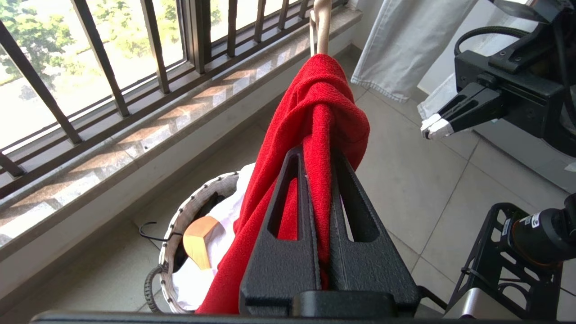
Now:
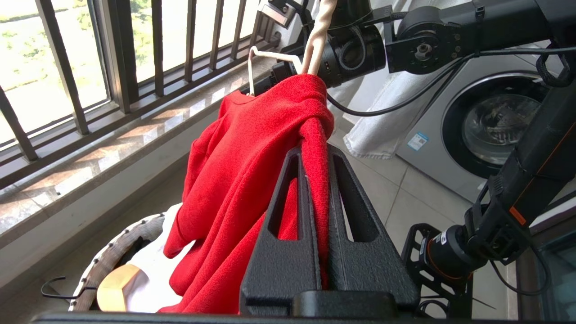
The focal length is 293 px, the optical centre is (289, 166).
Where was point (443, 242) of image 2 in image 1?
[534, 225]
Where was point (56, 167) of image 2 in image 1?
[142, 123]
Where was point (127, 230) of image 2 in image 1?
[206, 185]
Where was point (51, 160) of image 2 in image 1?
[139, 116]
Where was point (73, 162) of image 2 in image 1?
[156, 119]
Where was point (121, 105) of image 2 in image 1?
[196, 66]
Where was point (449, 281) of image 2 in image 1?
[535, 266]
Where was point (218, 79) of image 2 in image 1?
[286, 40]
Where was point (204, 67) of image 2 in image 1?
[273, 27]
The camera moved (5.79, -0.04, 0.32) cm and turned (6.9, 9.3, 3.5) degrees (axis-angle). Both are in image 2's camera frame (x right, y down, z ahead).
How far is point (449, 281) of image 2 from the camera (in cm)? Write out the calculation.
Match in image 1: (535, 266)
Lens distortion: small
Without the rotation = (535, 266) rotated by (-6.9, -9.3, -3.5) degrees = (477, 280)
Parallax in x = 477 - 449 = 28 px
Pixels from centre = 477 - 289 = 188 px
Depth = (focal length * move right - pixels from centre * move ahead) / parallax = (293 * 5.79 - 188 * 0.32) / 28 = (1696.47 - 60.16) / 28 = 1636.31 / 28 = 58.4 cm
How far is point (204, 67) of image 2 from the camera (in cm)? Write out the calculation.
Match in image 1: (273, 27)
Lens distortion: small
Without the rotation = (273, 27) rotated by (-6.9, -9.3, -3.5) degrees = (219, 68)
Parallax in x = 219 - 204 = 15 px
Pixels from centre = 219 - 289 = -70 px
Depth = (focal length * move right - pixels from centre * move ahead) / parallax = (293 * 5.79 - (-70) * 0.32) / 15 = (1696.47 - (-22.4)) / 15 = 1718.87 / 15 = 114.6 cm
